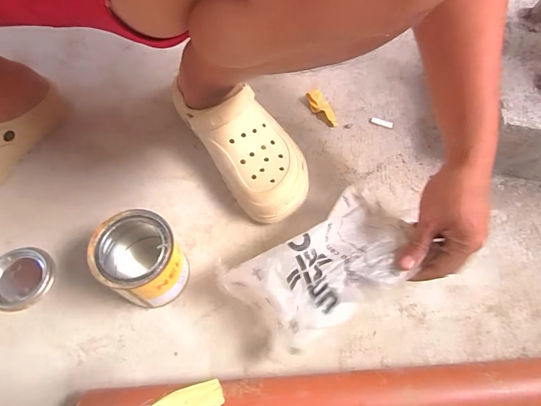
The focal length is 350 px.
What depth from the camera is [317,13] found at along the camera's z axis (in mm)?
174

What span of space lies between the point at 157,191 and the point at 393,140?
0.364 metres

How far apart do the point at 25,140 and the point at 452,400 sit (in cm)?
59.9

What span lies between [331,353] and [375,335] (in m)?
0.058

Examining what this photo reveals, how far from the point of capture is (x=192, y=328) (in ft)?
1.351

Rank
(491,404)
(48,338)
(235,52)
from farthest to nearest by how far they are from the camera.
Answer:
(48,338)
(491,404)
(235,52)

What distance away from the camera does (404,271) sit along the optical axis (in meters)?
0.385

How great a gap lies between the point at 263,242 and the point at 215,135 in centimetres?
15.4

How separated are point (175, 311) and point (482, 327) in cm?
37.1

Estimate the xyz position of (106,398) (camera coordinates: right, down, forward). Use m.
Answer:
(-0.160, 0.190, 0.338)

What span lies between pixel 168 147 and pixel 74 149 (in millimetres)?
138

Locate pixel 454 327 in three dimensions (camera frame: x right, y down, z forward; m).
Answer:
(0.223, 0.150, 0.421)

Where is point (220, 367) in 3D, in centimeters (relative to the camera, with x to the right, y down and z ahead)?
(-5.6, 18.6, 39.3)

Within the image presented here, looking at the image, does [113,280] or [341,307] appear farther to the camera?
[341,307]

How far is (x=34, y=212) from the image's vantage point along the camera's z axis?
47.1 centimetres

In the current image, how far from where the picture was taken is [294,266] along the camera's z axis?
35.2 centimetres

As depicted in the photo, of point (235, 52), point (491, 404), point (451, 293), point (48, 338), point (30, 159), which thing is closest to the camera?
point (235, 52)

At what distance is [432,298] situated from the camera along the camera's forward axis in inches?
17.15

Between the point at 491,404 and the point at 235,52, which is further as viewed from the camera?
the point at 491,404

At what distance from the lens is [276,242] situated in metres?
0.464

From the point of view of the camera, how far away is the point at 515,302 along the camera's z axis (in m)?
0.434

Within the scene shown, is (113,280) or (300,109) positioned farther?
(300,109)

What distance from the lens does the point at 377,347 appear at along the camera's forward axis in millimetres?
408
